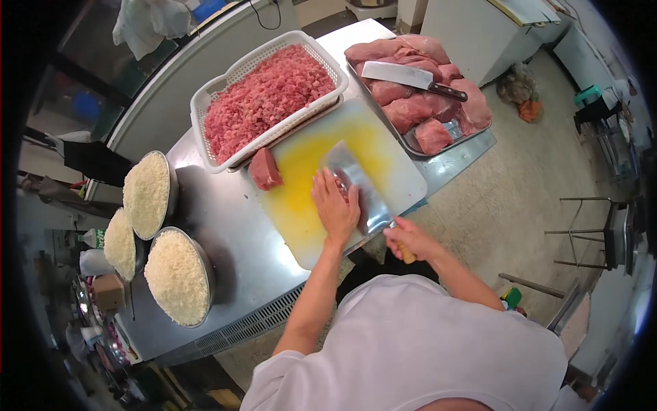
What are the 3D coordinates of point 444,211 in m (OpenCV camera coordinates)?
(0.751, 0.042, 1.395)

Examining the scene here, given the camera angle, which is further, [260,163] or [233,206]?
[233,206]

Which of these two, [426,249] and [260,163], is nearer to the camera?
[426,249]

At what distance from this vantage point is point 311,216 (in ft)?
1.729

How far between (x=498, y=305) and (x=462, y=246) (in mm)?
1154

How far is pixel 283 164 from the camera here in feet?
1.825

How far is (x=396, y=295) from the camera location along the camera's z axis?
14.98 inches

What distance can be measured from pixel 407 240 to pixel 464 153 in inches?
13.31

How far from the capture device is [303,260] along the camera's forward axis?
52.0 centimetres

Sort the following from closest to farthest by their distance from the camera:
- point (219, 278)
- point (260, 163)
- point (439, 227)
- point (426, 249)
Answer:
1. point (426, 249)
2. point (260, 163)
3. point (219, 278)
4. point (439, 227)

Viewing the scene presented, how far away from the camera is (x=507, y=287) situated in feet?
3.529

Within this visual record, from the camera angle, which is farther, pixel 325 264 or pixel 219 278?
pixel 219 278

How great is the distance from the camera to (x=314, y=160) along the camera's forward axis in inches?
21.37

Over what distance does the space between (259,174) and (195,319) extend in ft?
1.577

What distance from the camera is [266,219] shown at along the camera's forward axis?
57.8 cm

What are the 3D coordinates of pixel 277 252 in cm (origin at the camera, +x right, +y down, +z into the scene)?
(-17.8, 13.1, 56.8)

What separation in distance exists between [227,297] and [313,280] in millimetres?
367

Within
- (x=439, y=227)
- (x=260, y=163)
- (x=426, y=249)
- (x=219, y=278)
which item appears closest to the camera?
(x=426, y=249)

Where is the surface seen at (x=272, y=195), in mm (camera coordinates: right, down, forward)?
(-185, -29, 559)

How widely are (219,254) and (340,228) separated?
41.0 cm

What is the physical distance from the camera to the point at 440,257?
1.337ft

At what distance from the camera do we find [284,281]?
22.08 inches

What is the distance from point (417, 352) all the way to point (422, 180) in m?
0.425
